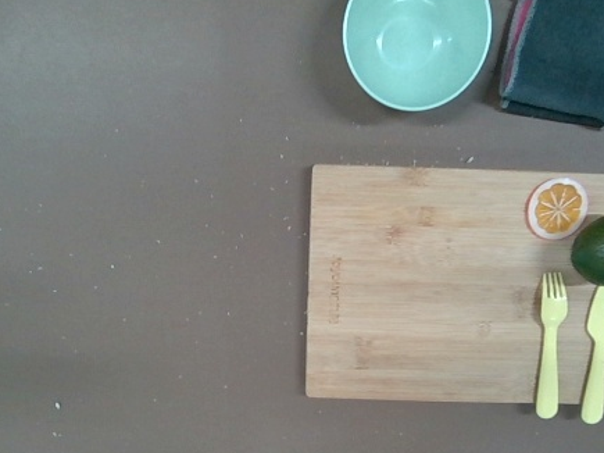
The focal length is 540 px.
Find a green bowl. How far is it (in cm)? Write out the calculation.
Location: (415, 28)
Edge pixels: (343, 42), (489, 42)
Size in pixels = 489 - 343 = 146 px
Physical size: about 11.8 cm
Depth = focal length * physical size / size in pixels = 540 * 11.8 / 146 = 43.6 cm
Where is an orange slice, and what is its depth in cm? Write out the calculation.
Location: (557, 203)
Edge pixels: (557, 178), (557, 239)
Size in pixels = 239 - 178 = 61 px
Physical size: about 5.7 cm
Depth = focal length * physical size / size in pixels = 540 * 5.7 / 61 = 50.5 cm
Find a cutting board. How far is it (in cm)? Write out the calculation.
Location: (428, 261)
Edge pixels: (479, 401), (486, 172)
Size in pixels = sqrt((486 - 479)^2 + (401 - 172)^2) = 229 px
Physical size: about 23.4 cm
Depth = focal length * physical size / size in pixels = 540 * 23.4 / 229 = 55.2 cm
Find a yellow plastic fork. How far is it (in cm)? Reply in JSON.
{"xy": [554, 299], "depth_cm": 52.0}
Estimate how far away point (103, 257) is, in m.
0.541
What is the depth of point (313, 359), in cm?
55.5
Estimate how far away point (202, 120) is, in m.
0.502
